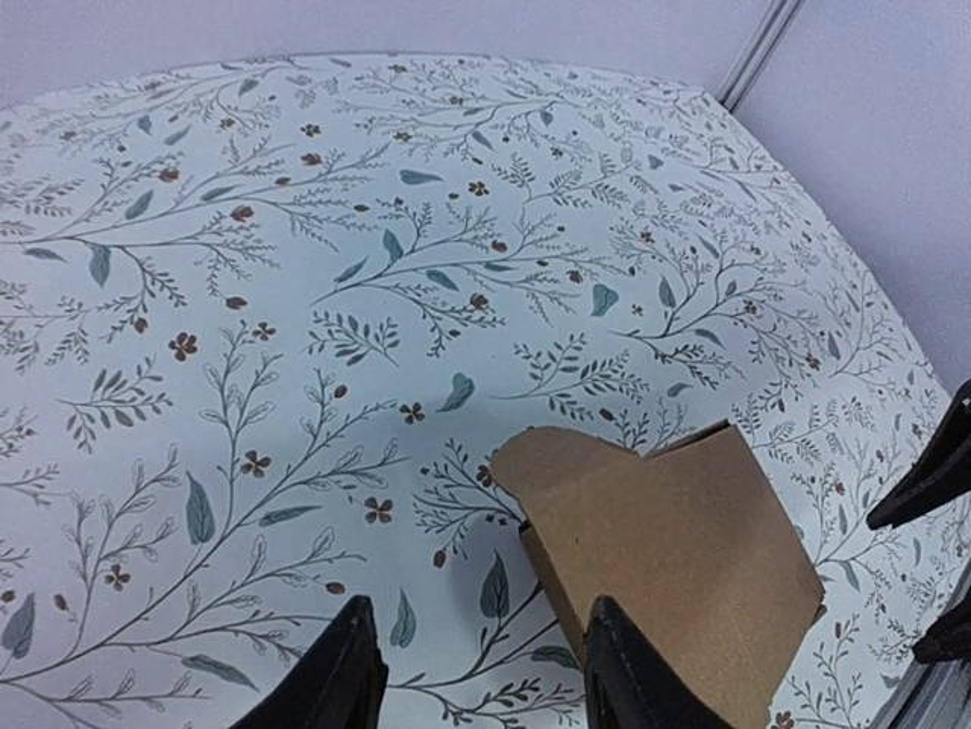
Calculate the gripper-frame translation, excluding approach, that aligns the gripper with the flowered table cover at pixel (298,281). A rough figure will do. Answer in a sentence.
I'd say 0.11 meters left and 0.01 meters up.
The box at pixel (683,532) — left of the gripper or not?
no
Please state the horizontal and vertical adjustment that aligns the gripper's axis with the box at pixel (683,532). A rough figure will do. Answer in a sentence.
It's 0.08 meters right and 0.05 meters down in the gripper's frame.
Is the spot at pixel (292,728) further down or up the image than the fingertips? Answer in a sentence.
The spot at pixel (292,728) is further down in the image.
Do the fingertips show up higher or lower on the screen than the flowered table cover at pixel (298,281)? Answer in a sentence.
The fingertips are lower in the photo.
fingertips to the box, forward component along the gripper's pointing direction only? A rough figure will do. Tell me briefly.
0.07 meters or so.
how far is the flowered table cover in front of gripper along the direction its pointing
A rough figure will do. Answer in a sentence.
The flowered table cover is 0.22 meters ahead.
